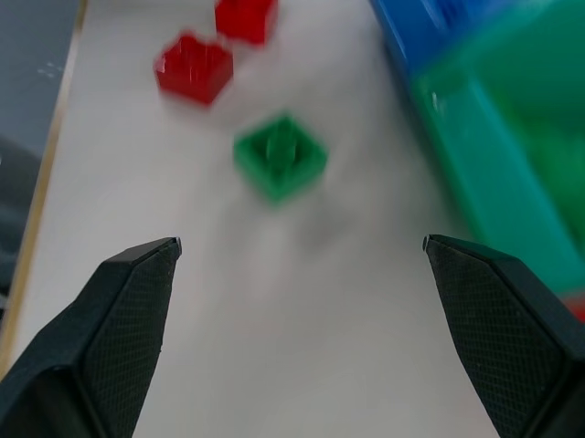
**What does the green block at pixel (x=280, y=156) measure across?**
0.041 meters.

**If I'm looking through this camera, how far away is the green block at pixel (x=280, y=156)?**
0.189 meters.

